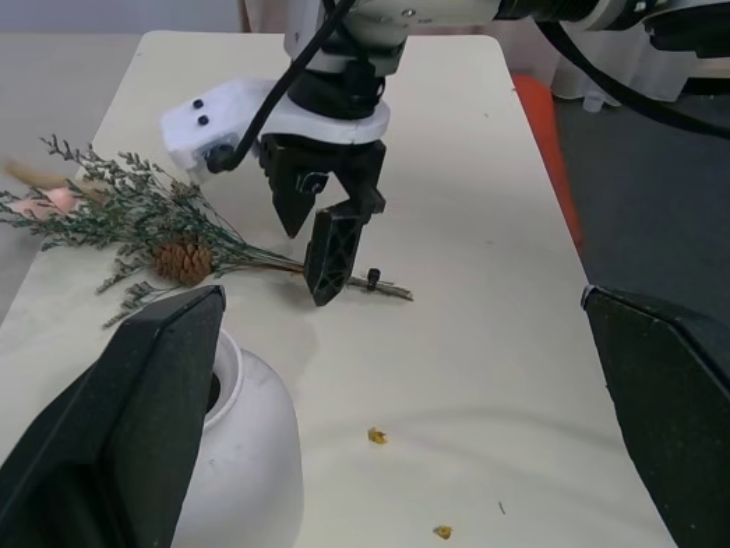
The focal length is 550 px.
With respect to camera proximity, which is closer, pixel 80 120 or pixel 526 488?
pixel 526 488

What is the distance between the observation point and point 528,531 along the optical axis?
282mm

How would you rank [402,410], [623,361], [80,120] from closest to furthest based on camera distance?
[623,361] < [402,410] < [80,120]

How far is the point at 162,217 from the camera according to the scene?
0.375 meters

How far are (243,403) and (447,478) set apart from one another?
0.482 feet

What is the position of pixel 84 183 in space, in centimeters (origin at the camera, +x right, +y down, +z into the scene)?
(-20.3, -6.5, 38.9)

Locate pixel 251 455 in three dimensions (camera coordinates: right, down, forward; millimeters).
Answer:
(-43, 69, 209)

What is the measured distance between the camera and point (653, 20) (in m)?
0.254

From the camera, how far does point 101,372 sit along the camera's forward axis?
0.067 meters

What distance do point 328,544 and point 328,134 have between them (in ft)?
0.686

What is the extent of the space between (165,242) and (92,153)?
0.150 metres

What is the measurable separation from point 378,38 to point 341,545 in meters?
0.250

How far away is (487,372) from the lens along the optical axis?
34.1cm

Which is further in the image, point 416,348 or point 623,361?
point 416,348

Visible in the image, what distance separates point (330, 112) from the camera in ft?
0.939

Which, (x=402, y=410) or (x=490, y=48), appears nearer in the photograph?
(x=402, y=410)

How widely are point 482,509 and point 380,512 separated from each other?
53 mm

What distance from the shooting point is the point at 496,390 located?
0.333 meters

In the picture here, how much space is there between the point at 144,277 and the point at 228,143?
0.475 feet

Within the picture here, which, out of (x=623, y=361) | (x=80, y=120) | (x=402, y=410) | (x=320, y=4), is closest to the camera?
(x=623, y=361)

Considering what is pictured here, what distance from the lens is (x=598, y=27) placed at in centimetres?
25.4

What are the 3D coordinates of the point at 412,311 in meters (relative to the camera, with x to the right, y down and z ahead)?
(0.031, 0.025, 0.368)

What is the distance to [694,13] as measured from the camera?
0.777 ft
